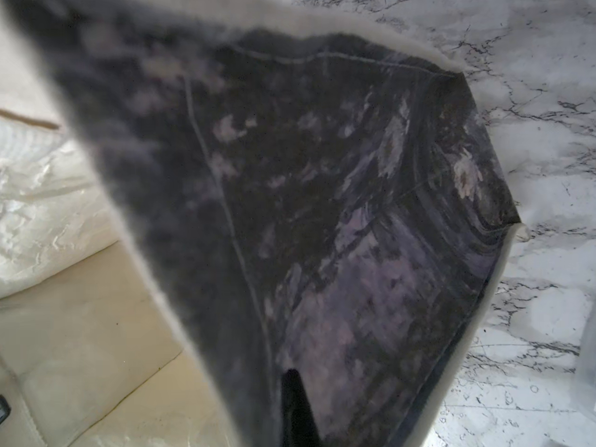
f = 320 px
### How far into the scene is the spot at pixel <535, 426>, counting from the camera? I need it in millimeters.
292 mm.

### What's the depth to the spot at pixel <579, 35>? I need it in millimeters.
301 mm.

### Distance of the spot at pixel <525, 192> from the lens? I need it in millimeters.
310 mm.

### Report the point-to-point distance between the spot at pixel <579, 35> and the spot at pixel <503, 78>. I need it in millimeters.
64 mm.

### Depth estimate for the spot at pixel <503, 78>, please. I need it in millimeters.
326 mm.

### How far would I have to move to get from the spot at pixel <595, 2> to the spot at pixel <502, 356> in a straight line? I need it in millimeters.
315 mm.

